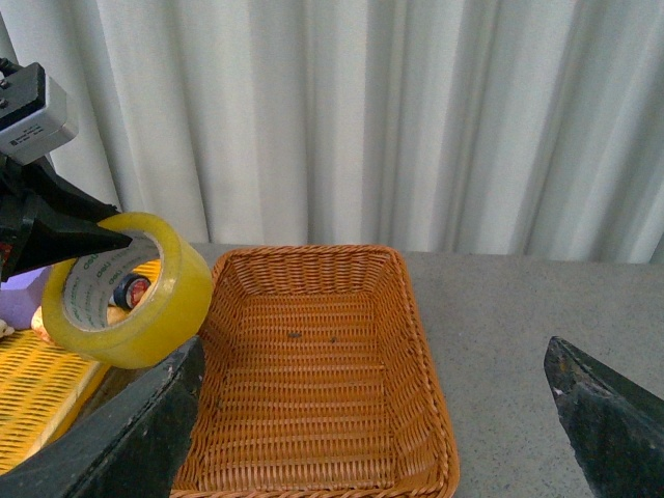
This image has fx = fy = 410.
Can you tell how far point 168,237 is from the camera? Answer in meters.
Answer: 0.306 m
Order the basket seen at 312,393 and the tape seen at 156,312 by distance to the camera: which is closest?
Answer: The tape
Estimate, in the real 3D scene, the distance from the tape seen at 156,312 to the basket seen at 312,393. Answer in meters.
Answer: 0.201 m
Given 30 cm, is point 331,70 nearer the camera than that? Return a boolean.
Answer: False
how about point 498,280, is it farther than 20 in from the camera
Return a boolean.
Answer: True
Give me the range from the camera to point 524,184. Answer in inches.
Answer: 24.7 in
